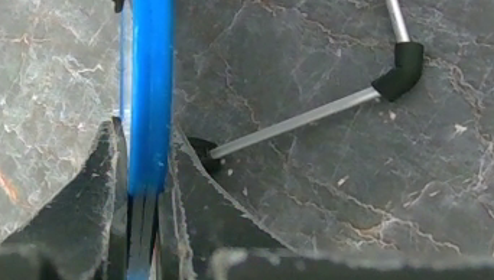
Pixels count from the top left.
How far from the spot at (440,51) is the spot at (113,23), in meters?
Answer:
~0.209 m
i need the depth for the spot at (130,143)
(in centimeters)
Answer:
~10.3 cm
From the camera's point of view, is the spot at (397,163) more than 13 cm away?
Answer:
yep
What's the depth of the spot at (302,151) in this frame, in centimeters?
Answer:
~27.2 cm
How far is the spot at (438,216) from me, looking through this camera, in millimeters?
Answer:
~232 mm
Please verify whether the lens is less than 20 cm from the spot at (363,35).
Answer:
nope
